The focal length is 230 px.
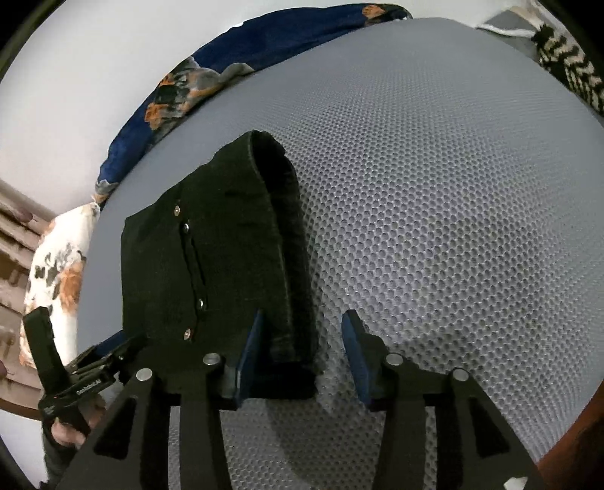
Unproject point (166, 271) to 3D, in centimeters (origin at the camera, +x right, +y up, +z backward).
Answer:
(-11.6, -1.4, -17.6)

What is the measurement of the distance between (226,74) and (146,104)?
0.231 meters

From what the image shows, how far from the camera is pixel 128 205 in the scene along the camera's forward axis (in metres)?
0.327

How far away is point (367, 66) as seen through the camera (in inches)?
7.10

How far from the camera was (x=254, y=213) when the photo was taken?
0.142m

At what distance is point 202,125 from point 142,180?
0.543ft

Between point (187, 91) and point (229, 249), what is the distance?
497 mm

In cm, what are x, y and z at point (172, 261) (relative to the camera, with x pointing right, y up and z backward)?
(-10.7, -0.6, -17.3)

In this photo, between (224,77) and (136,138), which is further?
(136,138)

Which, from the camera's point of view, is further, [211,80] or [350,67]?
[211,80]

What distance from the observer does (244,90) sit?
1.005ft

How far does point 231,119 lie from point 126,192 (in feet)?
1.090

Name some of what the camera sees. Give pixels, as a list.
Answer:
- white floral pillow (56,271)
- plain white wall (76,75)

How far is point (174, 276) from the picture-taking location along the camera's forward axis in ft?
0.559

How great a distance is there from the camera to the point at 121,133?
0.435 meters

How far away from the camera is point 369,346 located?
82 millimetres

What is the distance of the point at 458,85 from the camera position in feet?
0.412

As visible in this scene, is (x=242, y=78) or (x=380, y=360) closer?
(x=380, y=360)
